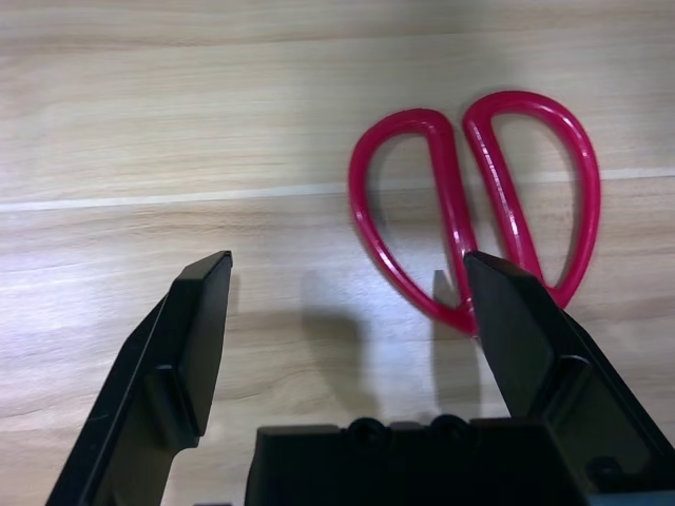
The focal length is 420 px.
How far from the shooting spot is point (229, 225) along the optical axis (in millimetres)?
159

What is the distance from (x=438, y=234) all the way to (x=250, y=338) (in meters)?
0.081

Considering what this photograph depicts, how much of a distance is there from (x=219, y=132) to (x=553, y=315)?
13.5cm

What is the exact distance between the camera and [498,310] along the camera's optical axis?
105 millimetres

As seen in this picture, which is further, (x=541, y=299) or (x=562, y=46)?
(x=562, y=46)

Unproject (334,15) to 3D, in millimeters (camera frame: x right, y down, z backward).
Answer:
(-1, -96, -164)

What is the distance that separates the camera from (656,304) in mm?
148

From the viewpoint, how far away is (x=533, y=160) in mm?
161

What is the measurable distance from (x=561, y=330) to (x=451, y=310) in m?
0.067

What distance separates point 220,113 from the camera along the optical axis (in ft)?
0.540

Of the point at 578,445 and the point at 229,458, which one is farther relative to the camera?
the point at 229,458

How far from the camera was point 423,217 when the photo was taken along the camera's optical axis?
0.159 metres

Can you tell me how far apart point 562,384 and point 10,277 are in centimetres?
18.5

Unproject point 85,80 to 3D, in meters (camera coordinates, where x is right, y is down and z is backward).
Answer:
(-0.101, -0.070, -0.166)

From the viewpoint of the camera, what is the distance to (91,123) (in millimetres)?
163

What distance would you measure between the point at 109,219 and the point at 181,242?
0.030 m

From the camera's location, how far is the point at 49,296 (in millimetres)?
156

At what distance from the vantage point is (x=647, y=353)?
0.478ft

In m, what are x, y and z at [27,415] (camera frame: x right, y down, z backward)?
(-0.112, 0.059, -0.149)
